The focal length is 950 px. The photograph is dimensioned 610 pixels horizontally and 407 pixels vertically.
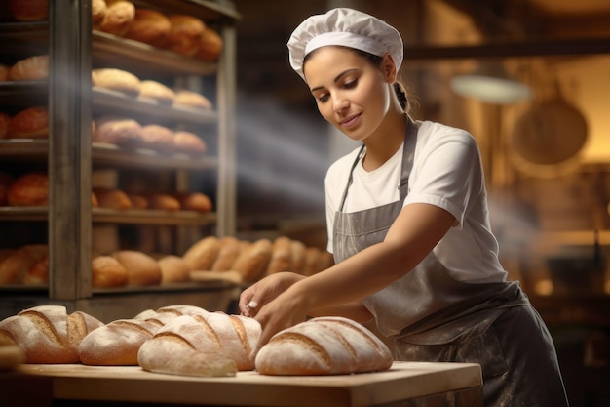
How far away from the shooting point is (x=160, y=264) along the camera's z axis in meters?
4.05

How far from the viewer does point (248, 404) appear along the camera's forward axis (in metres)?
1.61

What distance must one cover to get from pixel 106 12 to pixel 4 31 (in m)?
0.40

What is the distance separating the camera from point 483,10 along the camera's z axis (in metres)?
5.45

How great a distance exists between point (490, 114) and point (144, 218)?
2470 mm

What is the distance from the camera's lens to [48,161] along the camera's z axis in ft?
11.6

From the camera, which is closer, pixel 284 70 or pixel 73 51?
pixel 73 51

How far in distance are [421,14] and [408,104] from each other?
313cm

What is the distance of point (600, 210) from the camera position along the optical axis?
213 inches

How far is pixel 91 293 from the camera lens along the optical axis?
11.5 ft

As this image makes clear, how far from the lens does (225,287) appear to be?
4.15 meters

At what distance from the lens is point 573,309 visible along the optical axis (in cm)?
523

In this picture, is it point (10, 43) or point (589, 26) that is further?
point (589, 26)

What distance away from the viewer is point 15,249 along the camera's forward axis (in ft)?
11.9

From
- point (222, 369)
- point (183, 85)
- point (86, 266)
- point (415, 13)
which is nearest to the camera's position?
point (222, 369)

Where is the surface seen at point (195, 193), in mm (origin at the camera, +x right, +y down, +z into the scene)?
(-507, -45, 4375)

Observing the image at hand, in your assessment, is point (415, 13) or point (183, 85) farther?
point (415, 13)

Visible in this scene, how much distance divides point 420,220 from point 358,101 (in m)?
0.34

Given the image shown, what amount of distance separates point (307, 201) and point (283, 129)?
49 cm

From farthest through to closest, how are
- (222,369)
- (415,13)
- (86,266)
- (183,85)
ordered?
1. (415,13)
2. (183,85)
3. (86,266)
4. (222,369)

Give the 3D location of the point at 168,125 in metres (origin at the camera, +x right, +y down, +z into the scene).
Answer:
(-0.65, -0.37, 4.47)

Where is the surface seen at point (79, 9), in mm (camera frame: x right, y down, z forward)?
(-841, -723, 3521)

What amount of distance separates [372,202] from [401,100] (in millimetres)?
309
